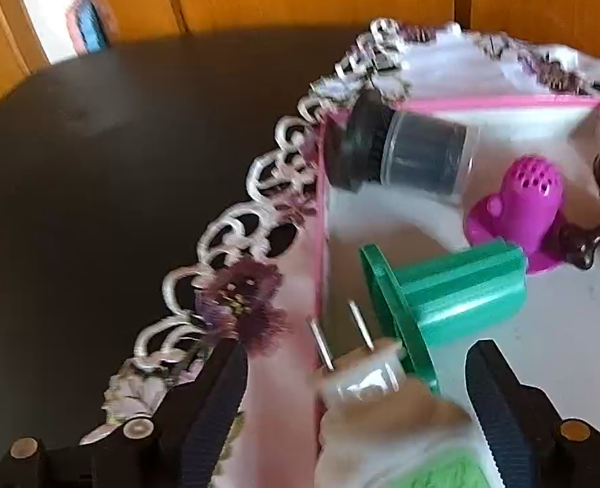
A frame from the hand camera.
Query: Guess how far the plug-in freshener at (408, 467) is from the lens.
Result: 9.6 cm or so.
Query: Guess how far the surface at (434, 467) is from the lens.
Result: 9.5 cm or so.
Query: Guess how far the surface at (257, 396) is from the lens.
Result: 17.2 cm or so.
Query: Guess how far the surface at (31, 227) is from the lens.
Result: 30.2 cm or so.
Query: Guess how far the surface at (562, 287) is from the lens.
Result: 16.7 cm or so.
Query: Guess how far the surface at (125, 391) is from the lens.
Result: 18.8 cm or so.
